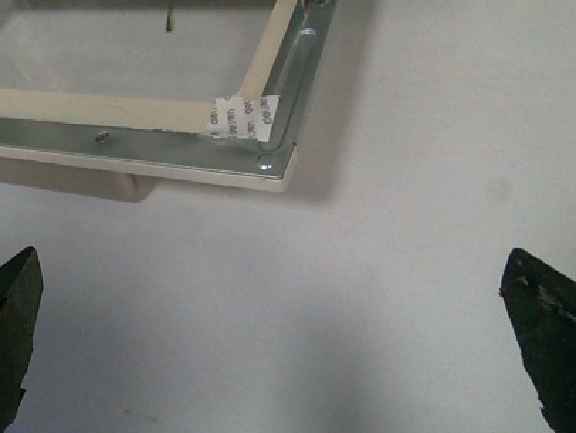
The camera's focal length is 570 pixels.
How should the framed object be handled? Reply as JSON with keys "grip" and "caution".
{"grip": "hold it by the rigid outer edge", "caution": "avoid peeling or pressing on the tape"}
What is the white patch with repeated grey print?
A piece of printed tape or backing
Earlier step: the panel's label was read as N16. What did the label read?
N16
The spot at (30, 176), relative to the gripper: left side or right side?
left
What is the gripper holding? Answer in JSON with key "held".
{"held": null}
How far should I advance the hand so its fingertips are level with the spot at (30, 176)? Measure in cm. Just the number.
16.5
